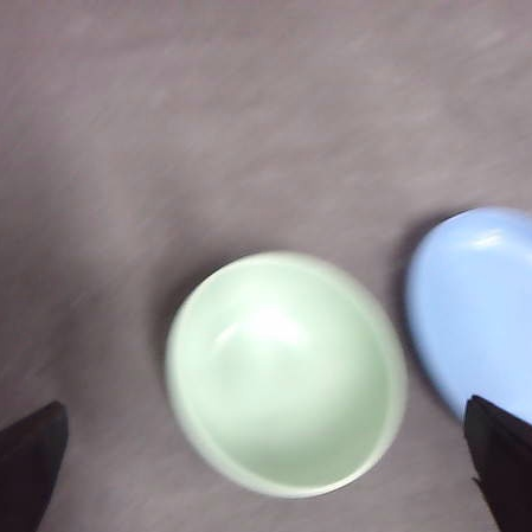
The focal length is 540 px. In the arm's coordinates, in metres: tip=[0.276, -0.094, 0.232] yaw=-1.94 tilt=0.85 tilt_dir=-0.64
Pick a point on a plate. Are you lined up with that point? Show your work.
Plate: at (526, 326)
Going straight down, the gripper lands at: (162, 495)
Error right in the image: about 0.276 m
Error up in the image: about 0.132 m
Image right, in the arm's axes = (cos(yaw), sin(yaw)) = (cos(-1.94), sin(-1.94)) = (-0.361, -0.933)
Image up, in the arm's axes = (-sin(yaw), cos(yaw)) = (0.933, -0.361)
Move = error right * image right + error up * image up = 0.276 * (-0.361, -0.933) + 0.132 * (0.933, -0.361) = (0.024, -0.305) m
Goal = tip + move = (0.276, -0.094) + (0.024, -0.305) = (0.300, -0.399) m
Length of the move = sqrt(0.024^2 + (-0.305)^2) = 0.306 m
Lined up (within 0.02 m)? 0.306 >= 0.02, so no
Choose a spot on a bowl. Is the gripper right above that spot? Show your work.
Bowl: at (286, 371)
Going straight down, the gripper lands at: (162, 495)
Error right in the image: about 0.075 m
Error up in the image: about 0.078 m
Image right, in the arm's axes = (cos(yaw), sin(yaw)) = (cos(-1.94), sin(-1.94)) = (-0.361, -0.933)
Image up, in the arm's axes = (-sin(yaw), cos(yaw)) = (0.933, -0.361)
Move = error right * image right + error up * image up = 0.075 * (-0.361, -0.933) + 0.078 * (0.933, -0.361) = (0.046, -0.098) m
Goal = tip + move = (0.276, -0.094) + (0.046, -0.098) = (0.322, -0.192) m
Length of the move = sqrt(0.046^2 + (-0.098)^2) = 0.108 m
Lined up (within 0.02 m)? 0.108 >= 0.02, so no
